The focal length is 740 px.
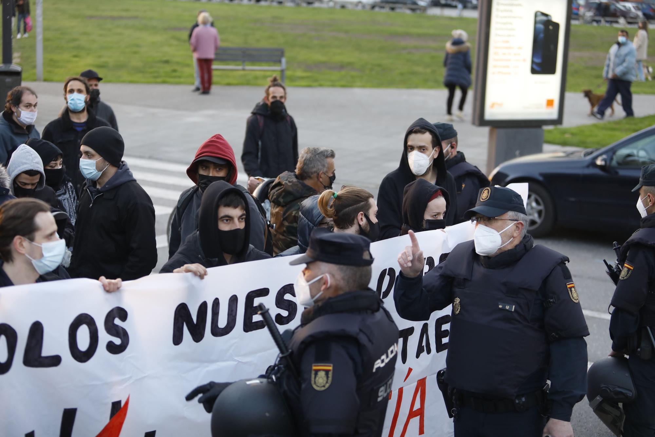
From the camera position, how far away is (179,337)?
3.95 meters

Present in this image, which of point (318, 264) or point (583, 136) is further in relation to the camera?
point (583, 136)

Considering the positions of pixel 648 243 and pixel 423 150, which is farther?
pixel 423 150

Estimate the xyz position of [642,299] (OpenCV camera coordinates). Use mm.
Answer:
(1762, 450, 4152)

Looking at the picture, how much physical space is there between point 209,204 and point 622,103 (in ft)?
56.3

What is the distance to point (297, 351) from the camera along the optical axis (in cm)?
287

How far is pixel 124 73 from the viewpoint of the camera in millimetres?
24953

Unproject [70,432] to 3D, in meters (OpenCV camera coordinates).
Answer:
(-1.26, 1.05, 3.64)

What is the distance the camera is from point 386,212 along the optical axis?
18.3 ft

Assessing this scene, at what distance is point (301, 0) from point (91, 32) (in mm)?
31509

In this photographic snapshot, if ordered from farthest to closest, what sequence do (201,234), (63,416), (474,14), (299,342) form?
(474,14) → (201,234) → (63,416) → (299,342)

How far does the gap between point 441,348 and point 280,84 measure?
4.61 meters

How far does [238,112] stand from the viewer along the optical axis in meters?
18.9

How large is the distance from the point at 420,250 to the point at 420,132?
7.10ft

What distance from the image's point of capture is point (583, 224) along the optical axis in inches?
393

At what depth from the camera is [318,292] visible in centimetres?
303

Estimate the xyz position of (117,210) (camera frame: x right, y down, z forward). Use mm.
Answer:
(-1370, -53, 4852)

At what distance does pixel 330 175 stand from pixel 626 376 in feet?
8.39

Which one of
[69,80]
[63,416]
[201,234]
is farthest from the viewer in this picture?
[69,80]

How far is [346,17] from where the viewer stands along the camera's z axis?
51.9m

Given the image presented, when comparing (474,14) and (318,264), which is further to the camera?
(474,14)

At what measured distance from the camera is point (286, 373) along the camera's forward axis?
2.97 metres

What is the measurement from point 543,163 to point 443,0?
5489 centimetres
